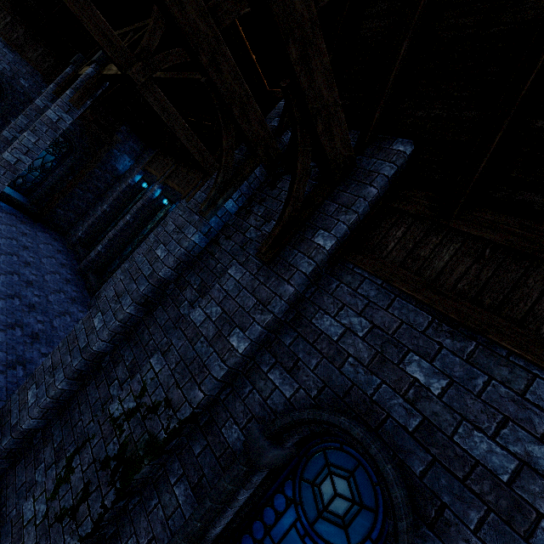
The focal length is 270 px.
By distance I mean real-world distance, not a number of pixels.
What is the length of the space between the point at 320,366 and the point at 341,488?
3.67ft

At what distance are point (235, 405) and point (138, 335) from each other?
2.13 m

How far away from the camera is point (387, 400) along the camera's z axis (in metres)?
2.36

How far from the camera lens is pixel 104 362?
14.1 feet

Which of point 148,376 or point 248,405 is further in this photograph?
point 148,376

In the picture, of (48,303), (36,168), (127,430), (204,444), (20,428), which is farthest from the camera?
(36,168)

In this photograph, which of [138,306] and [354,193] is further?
[138,306]

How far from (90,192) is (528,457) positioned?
1910cm

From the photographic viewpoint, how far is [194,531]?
2.36 m

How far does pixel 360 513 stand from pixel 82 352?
4.21 meters

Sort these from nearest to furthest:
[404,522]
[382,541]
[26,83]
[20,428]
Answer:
1. [404,522]
2. [382,541]
3. [20,428]
4. [26,83]

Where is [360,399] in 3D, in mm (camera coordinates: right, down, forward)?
(801, 1146, 2453)

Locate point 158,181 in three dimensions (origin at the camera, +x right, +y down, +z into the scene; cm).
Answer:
(-554, -442, 1327)

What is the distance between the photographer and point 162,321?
162 inches

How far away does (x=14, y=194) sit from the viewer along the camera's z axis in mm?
13484

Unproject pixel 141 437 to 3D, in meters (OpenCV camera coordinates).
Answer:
(-1.43, 1.81, 2.97)

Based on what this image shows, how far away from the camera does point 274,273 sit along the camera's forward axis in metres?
3.21

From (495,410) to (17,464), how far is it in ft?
20.2

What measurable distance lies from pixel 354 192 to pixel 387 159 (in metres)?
0.56

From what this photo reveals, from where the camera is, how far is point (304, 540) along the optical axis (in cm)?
252

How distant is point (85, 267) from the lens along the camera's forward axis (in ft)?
41.8

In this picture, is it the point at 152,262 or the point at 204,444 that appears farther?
the point at 152,262

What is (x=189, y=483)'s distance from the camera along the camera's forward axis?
110 inches
